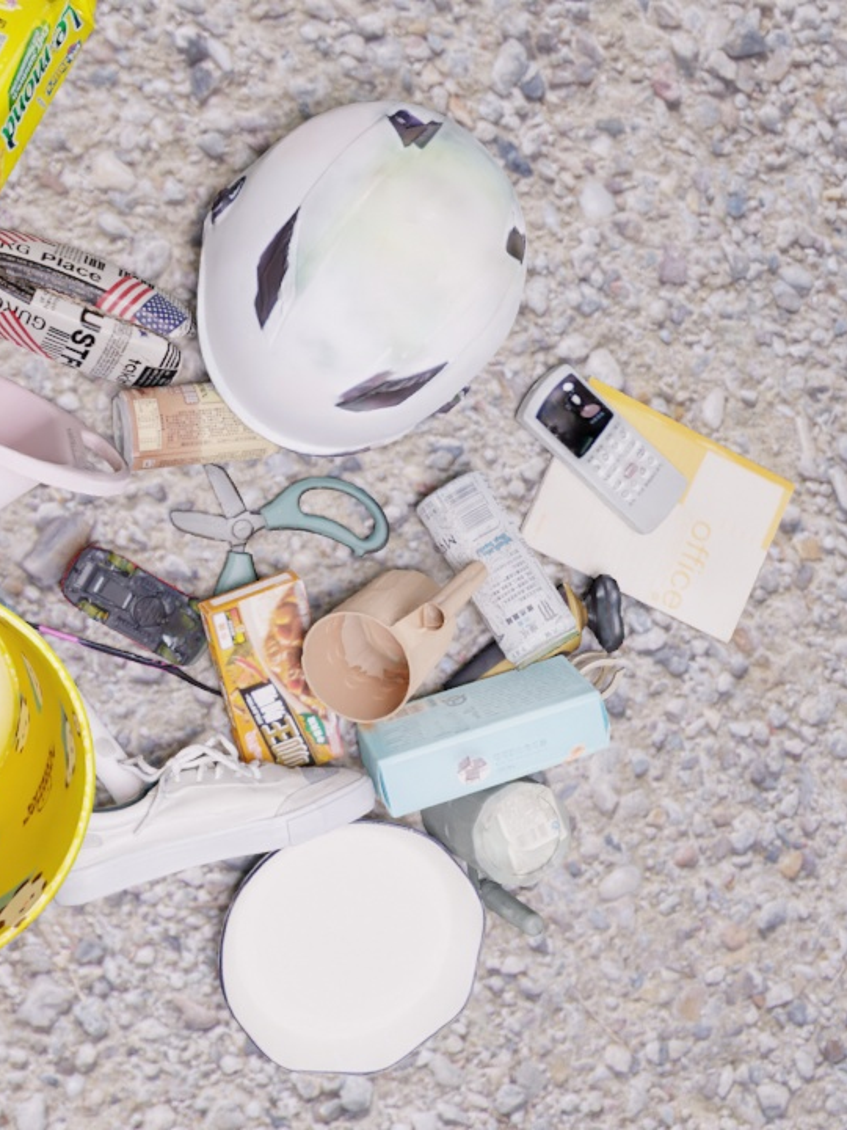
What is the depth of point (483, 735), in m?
1.038
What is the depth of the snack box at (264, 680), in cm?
105.8
